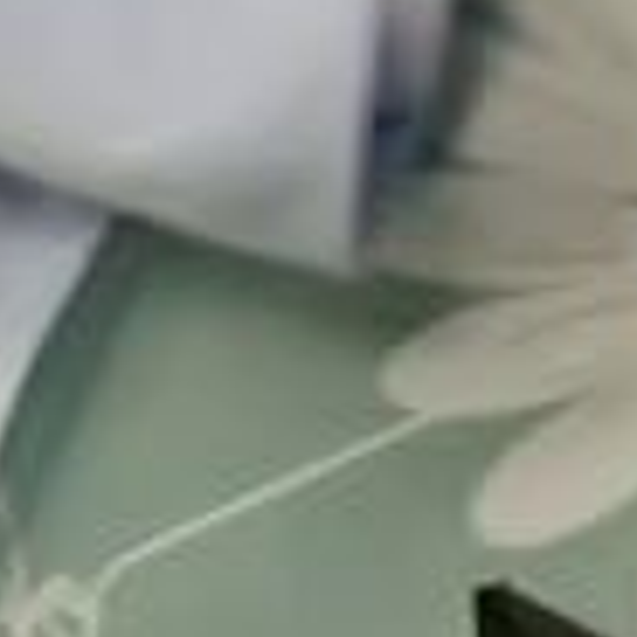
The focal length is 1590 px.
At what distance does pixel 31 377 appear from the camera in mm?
242

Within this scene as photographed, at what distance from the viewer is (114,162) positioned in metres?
0.217

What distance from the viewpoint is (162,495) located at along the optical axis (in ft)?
0.787

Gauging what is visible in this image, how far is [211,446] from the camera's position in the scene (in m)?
0.232

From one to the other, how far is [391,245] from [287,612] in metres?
0.064

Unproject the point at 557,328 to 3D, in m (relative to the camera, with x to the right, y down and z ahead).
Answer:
(0.029, 0.001, 0.201)

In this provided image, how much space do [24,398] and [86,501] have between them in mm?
19

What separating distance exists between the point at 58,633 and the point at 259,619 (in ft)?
0.132

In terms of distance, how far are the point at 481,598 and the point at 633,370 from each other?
34mm

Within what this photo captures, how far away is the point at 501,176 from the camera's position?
0.196m

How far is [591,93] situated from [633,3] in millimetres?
11

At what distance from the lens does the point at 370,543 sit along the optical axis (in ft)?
0.744

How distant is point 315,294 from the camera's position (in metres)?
0.214

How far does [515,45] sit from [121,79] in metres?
0.055

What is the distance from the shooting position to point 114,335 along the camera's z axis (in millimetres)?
232

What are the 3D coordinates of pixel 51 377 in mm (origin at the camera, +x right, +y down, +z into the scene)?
(-41, 9, 240)

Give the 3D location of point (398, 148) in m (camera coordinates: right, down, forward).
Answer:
(0.010, -0.021, 0.201)

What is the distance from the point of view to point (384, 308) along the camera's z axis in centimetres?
21.0
